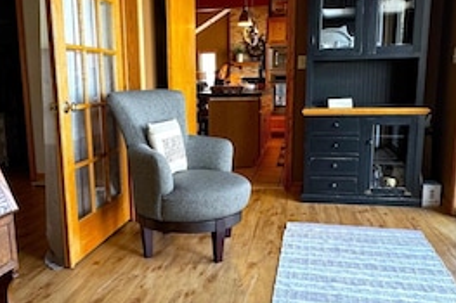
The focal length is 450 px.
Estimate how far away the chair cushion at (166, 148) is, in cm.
276.0
